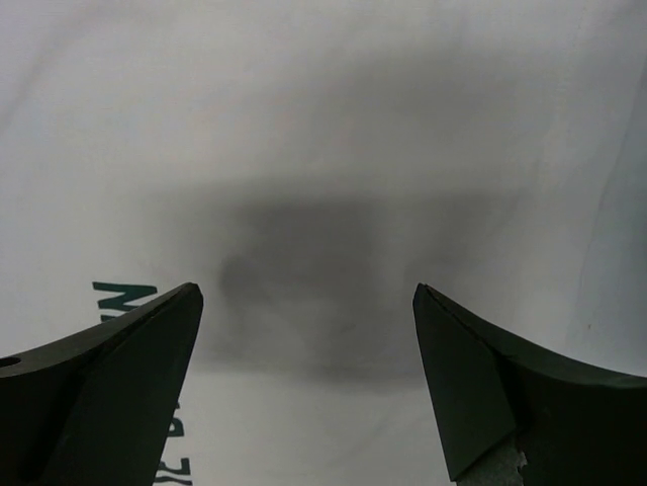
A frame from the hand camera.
### Tell me the distance from the viewpoint to pixel [200, 33].
13.2 centimeters.

### How much depth separates pixel [586, 374] from pixel [414, 174]?
7.9 centimeters.

### Say which is nearer to the lens: pixel [261, 152] or pixel [64, 351].
Pixel [64, 351].

### Let me know the depth of pixel [118, 253].
16.5 centimeters.

### If you stretched a string from pixel [261, 152] straight to pixel [200, 33], how long would it be?
4.3 centimeters.

### I want to know how far pixel [294, 254] is from the camera.
16.2 centimeters.

